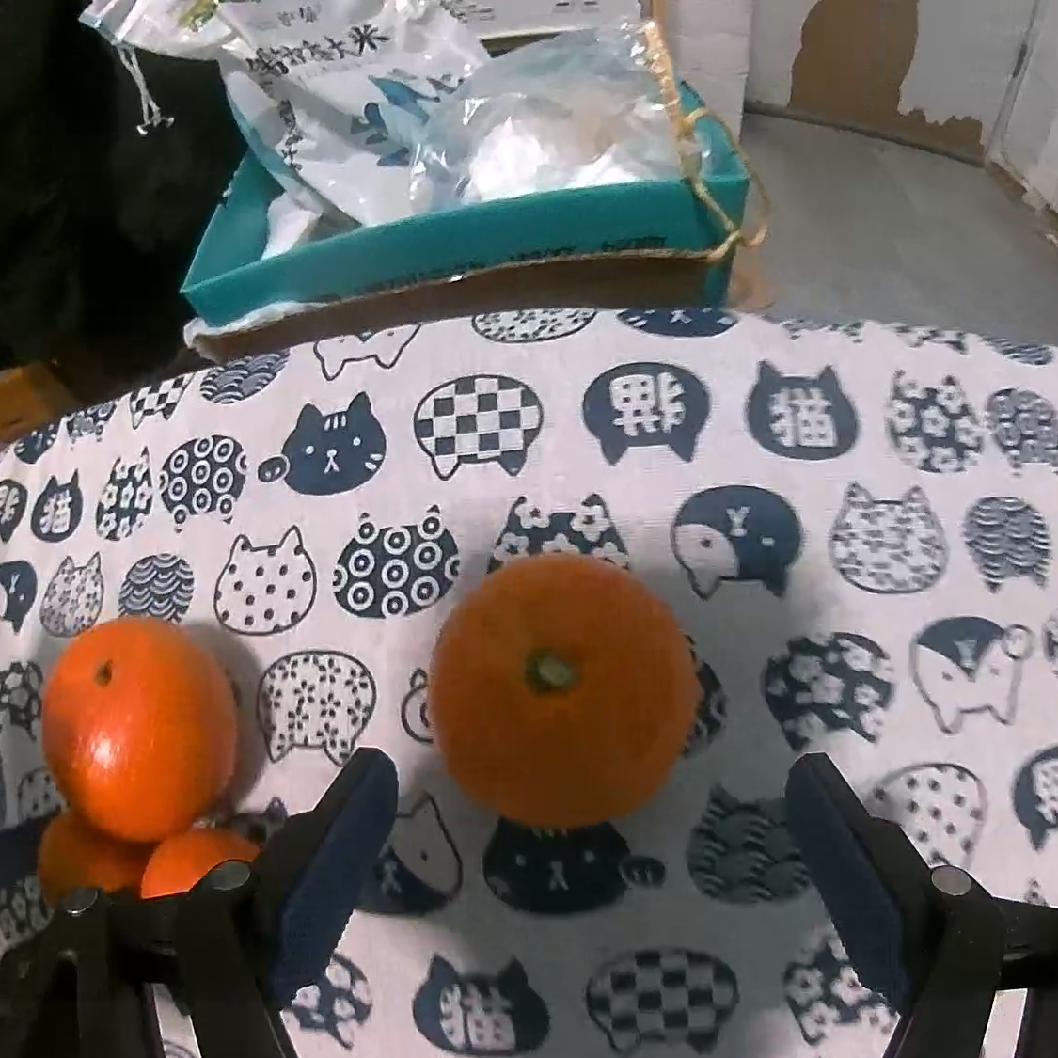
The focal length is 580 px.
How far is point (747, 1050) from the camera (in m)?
0.123
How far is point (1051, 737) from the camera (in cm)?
14.0
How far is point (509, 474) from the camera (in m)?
0.173
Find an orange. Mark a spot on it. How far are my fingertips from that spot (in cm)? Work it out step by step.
Where the fingertips would meet: at (594, 768), depth ~ 12.9 cm
Orange: at (564, 685), depth ~ 10.8 cm
Forward = object depth - fingertip depth = 10.8 - 12.9 = -2.1 cm
Right of the fingertips ~ -0.6 cm
Down from the fingertips ~ -2.2 cm
Distance = sqrt(forward**2 + right**2 + down**2) = sqrt((-2.1)**2 + (-0.6)**2 + (-2.2)**2) = 3.1 cm
